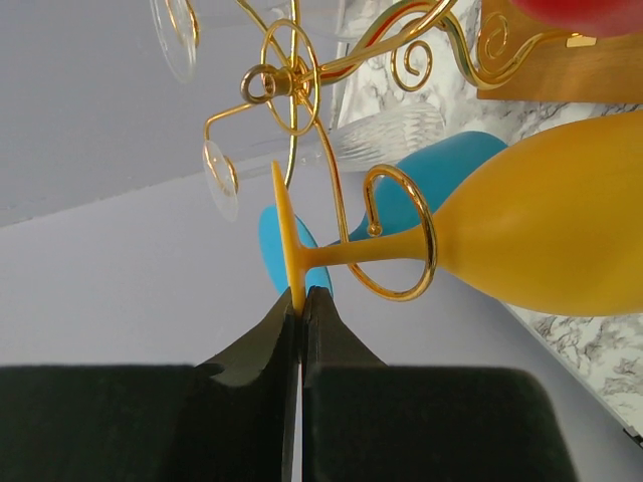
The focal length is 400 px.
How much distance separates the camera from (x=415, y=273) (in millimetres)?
595

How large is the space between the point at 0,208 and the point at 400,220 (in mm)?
571

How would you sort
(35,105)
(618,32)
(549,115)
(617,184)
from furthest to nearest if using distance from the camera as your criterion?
(35,105) → (549,115) → (618,32) → (617,184)

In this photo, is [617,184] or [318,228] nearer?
[617,184]

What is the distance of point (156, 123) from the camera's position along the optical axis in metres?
0.581

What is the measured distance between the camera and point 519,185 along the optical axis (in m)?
0.134

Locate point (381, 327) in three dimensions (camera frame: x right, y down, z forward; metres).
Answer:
(0.075, 0.109, 0.528)

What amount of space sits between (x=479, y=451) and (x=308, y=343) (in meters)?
0.065

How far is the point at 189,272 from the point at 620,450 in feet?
1.915

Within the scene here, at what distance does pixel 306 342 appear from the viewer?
0.090 meters

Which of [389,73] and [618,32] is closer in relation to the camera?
[618,32]

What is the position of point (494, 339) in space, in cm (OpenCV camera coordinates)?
(23.4, 12.9, 54.1)

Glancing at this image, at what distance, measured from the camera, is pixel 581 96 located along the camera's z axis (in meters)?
0.360

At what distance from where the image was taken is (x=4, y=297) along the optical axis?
0.483 m

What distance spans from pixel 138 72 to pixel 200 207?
0.207 m

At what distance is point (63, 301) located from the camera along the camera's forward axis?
0.489 m

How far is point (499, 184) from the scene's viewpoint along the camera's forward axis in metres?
0.138
